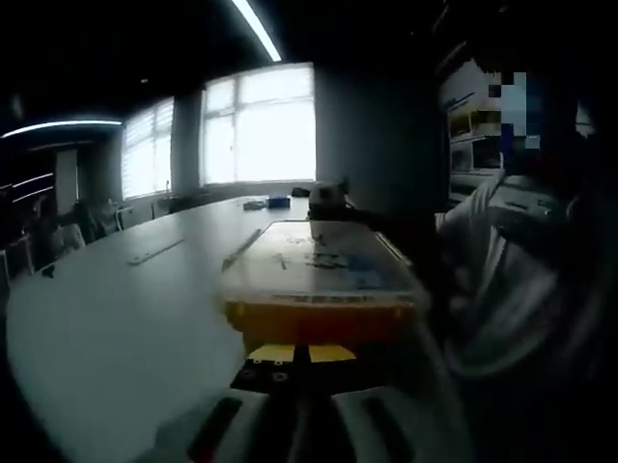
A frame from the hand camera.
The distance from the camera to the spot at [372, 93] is 2.10 m.
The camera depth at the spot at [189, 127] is 2.53 m.
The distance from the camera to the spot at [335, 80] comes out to 2.12 m.
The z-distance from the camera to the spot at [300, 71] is 2.14 m.
